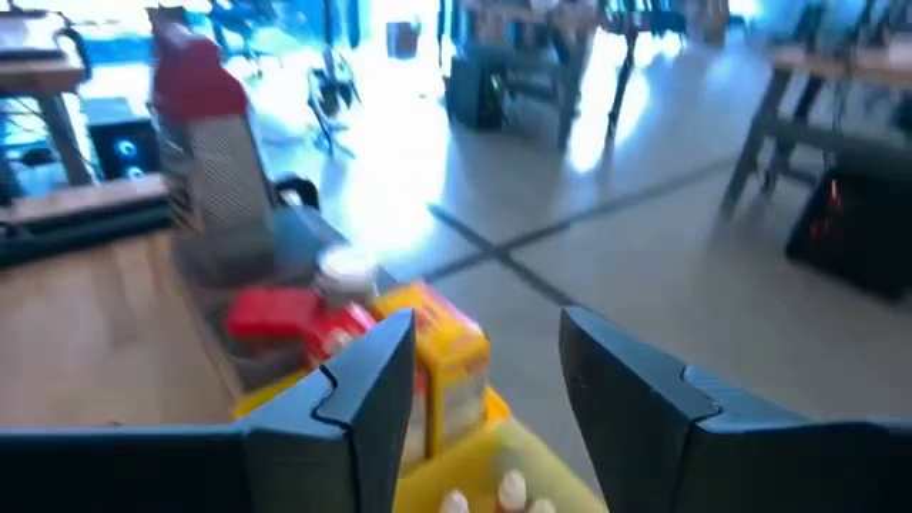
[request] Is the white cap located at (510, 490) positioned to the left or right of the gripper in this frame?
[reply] right
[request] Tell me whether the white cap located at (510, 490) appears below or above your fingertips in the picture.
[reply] below
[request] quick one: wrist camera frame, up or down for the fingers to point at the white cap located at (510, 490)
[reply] down
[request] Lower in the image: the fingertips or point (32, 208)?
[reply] the fingertips
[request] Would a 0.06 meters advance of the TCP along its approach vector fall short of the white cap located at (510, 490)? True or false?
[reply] true
